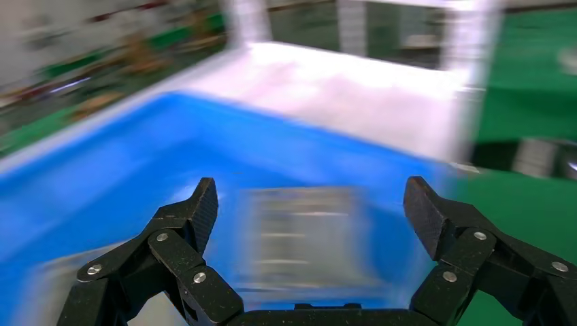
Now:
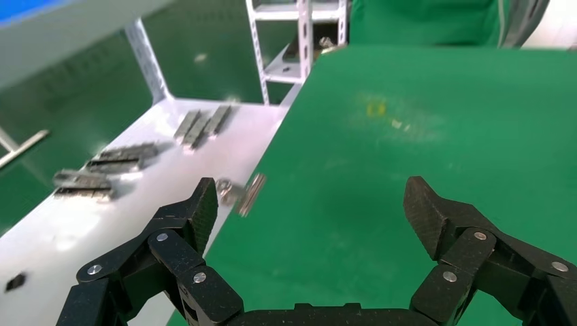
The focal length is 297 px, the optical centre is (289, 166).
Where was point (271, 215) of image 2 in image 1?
out of view
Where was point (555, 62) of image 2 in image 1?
out of view
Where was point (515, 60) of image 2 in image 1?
out of view
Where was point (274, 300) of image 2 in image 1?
out of view
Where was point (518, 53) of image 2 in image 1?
out of view
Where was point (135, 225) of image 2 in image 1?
out of view
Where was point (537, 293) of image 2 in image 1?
on the gripper
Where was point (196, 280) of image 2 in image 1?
on the gripper
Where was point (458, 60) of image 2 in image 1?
out of view
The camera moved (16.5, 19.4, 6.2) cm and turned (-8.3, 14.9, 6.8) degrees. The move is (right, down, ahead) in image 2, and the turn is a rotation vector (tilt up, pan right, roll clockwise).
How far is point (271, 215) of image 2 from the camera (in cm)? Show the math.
In image 1: out of view, so can't triangulate
Estimated depth ≈ 39.0 cm
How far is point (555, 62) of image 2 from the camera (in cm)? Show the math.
In image 1: out of view, so can't triangulate
Estimated depth ≈ 60.8 cm
